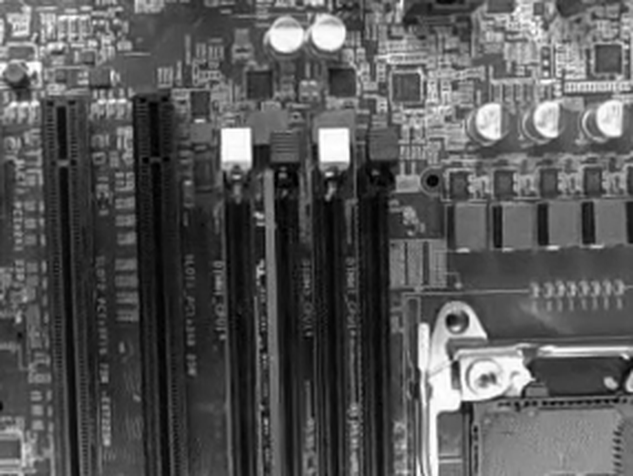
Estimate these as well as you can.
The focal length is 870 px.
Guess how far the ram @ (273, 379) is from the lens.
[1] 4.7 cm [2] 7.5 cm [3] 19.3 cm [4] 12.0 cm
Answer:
3
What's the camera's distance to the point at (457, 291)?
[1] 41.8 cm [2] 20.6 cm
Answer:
2
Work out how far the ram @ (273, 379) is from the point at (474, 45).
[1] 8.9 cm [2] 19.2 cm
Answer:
1
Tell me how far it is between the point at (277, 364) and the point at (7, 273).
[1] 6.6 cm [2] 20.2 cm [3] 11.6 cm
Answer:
1
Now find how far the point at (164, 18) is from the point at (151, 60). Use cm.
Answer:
1.0 cm
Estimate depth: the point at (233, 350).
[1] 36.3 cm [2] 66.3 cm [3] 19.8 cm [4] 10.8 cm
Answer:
3
